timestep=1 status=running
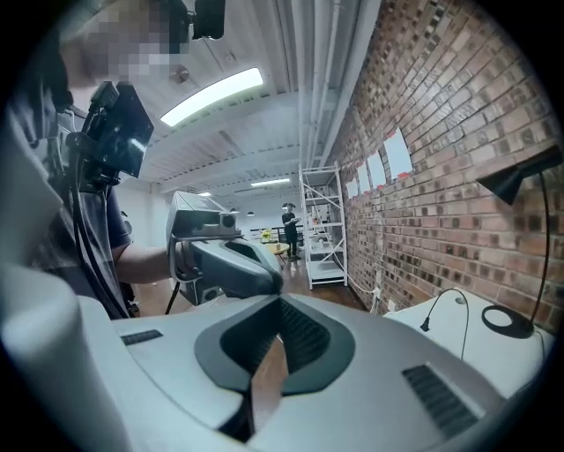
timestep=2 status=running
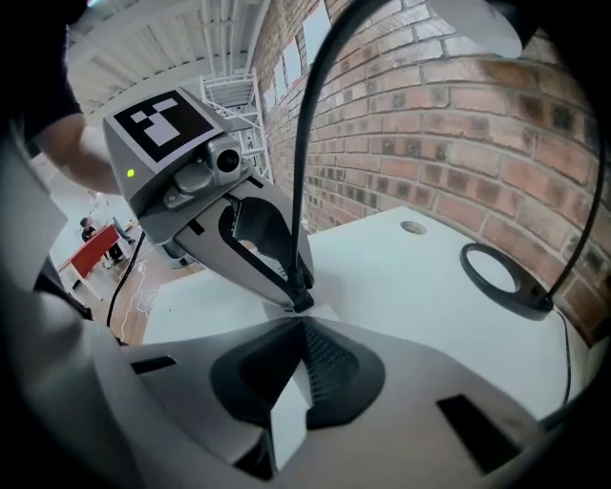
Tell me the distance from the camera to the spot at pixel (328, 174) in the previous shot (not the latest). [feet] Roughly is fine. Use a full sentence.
In camera coordinates, the spot at pixel (328, 174) in the previous shot (not the latest) has a depth of 7 feet.

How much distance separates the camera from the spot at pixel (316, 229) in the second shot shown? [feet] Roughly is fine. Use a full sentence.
The camera sees the spot at pixel (316, 229) in the second shot shown at a depth of 3 feet.

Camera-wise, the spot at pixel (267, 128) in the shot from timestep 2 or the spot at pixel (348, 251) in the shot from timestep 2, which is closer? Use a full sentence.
Of the spot at pixel (267, 128) in the shot from timestep 2 and the spot at pixel (348, 251) in the shot from timestep 2, the shallower in depth is the spot at pixel (348, 251) in the shot from timestep 2.

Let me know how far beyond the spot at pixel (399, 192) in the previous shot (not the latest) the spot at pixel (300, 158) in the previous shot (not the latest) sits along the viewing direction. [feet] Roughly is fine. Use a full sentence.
The front-to-back separation from the spot at pixel (399, 192) in the previous shot (not the latest) back to the spot at pixel (300, 158) in the previous shot (not the latest) is 7 feet.

